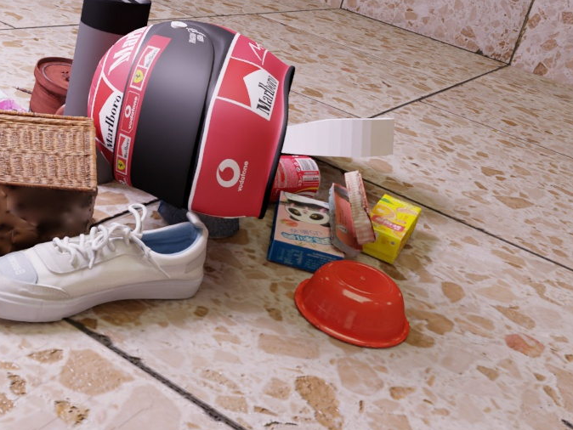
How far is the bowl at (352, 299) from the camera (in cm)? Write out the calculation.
Opposite edges: (296, 287), (409, 331)
True size ~ 13.2 cm
Size in pixels = sqrt((409 - 296)**2 + (331 - 287)**2) = 121 px
Focal length ~ 780 px
Depth = focal length * true size / size in pixels = 780 * 13.2 / 121 = 85.1 cm
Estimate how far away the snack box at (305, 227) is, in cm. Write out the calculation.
Opposite edges: (305, 195), (305, 270)
True size ~ 9.5 cm
Size in pixels = 270 - 195 = 75 px
Depth = focal length * true size / size in pixels = 780 * 9.5 / 75 = 98.8 cm
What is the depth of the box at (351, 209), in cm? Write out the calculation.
Opposite edges: (336, 183), (353, 258)
True size ~ 9.7 cm
Size in pixels = sqrt((353 - 336)**2 + (258 - 183)**2) = 77 px
Depth = focal length * true size / size in pixels = 780 * 9.7 / 77 = 98.3 cm
